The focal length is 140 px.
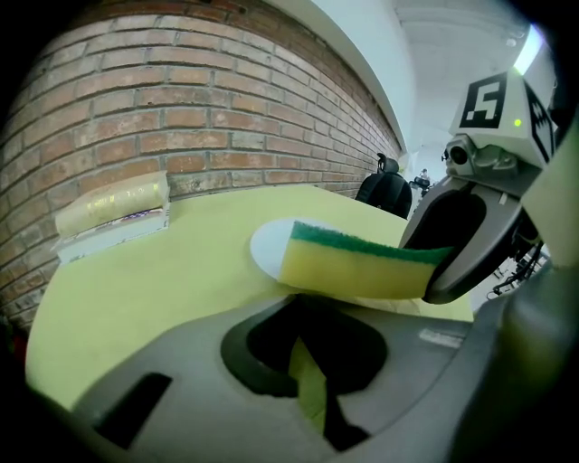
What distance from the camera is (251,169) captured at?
416mm

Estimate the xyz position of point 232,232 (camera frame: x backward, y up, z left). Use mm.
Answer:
(-209, -5, 96)

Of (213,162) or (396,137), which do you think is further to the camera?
(396,137)

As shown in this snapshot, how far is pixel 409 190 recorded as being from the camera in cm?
58.1

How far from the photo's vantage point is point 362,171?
1016mm

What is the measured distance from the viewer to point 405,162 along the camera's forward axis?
1.911 metres

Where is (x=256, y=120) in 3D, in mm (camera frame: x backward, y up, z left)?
(-350, 338, 112)

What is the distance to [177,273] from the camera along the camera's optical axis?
0.405ft

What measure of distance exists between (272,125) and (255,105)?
87mm

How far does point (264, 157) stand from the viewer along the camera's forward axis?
0.429 metres

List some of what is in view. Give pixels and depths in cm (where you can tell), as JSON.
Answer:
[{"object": "sponge", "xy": [352, 268]}, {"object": "box", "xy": [113, 216]}, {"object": "plate", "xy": [267, 246], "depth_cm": 18.0}]

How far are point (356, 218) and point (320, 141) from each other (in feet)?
1.511

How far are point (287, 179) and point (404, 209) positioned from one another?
2.126ft

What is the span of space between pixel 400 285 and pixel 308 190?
48.0cm

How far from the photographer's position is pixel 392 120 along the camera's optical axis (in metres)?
0.906

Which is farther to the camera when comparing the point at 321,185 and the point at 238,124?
the point at 321,185

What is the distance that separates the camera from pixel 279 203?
0.342 metres

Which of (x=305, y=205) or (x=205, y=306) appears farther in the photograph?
(x=305, y=205)
